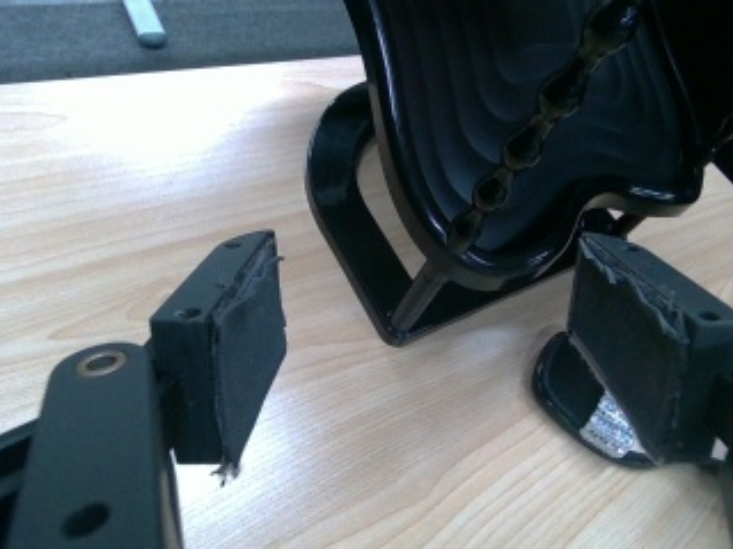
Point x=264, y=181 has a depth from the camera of 15.2 inches.
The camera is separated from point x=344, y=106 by 17.0 inches.
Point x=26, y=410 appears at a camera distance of 10.4 inches.
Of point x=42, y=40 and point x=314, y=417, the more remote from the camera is point x=42, y=40.
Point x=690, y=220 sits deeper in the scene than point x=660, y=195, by 7.1 inches.
